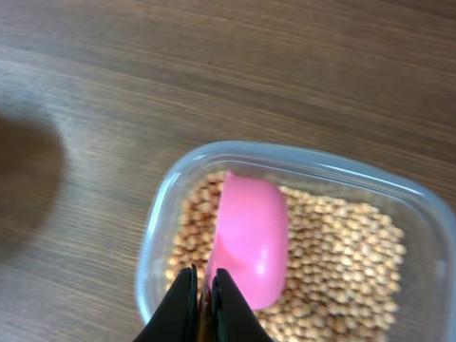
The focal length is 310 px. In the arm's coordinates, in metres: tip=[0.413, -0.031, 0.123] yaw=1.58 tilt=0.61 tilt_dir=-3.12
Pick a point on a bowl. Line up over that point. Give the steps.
Bowl: pixel (432, 297)
Where the gripper would land: (205, 256)
Error right in the image: about 0.118 m
Error up in the image: about -0.018 m
Image right, in the arm's axes = (cos(yaw), sin(yaw)) = (cos(1.58), sin(1.58)) = (-0.009, 1.000)
Image up, in the arm's axes = (-sin(yaw), cos(yaw)) = (-1.000, -0.009)
Move = error right * image right + error up * image up = 0.118 * (-0.009, 1.000) + (-0.018) * (-1.000, -0.009) = (0.017, 0.118) m
Target = tip + move = (0.413, -0.031) + (0.017, 0.118) = (0.430, 0.087) m
Length of the move = sqrt(0.017^2 + 0.118^2) = 0.119 m
Lined up before the move (within 0.02 m)? 0.119 >= 0.02, so no
